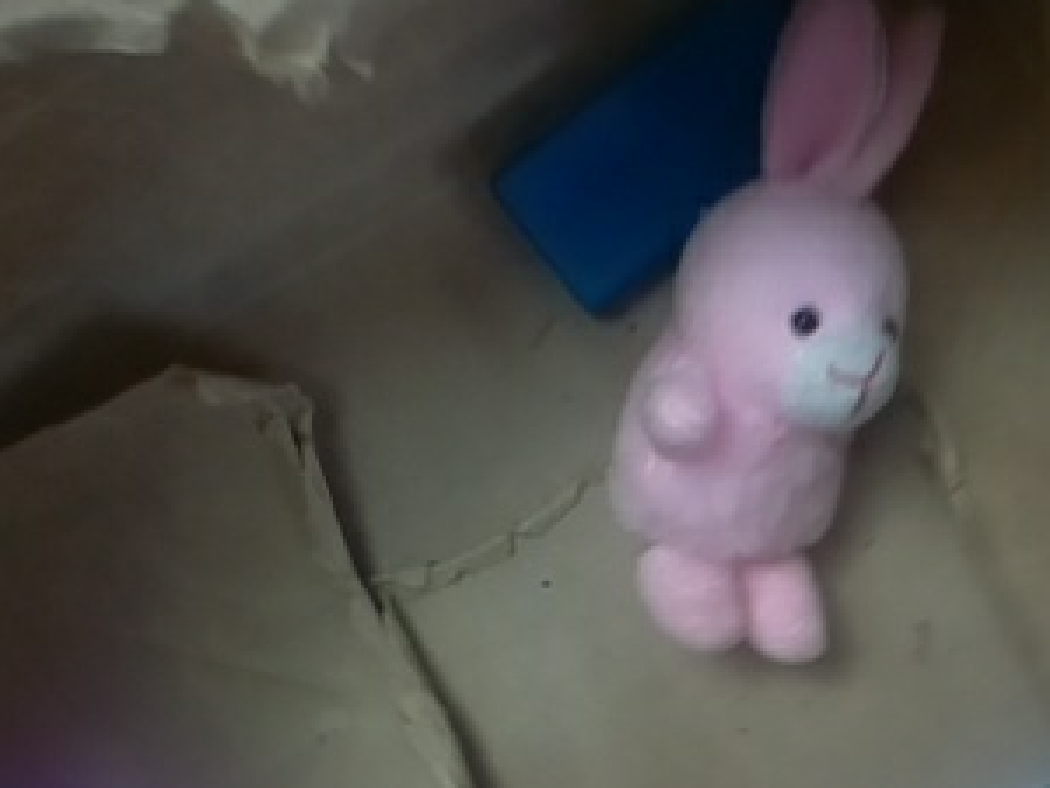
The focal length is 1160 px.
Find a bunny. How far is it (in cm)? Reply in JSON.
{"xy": [771, 362], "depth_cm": 17.6}
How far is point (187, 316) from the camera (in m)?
0.219
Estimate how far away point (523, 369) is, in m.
0.219
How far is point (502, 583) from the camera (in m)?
0.219
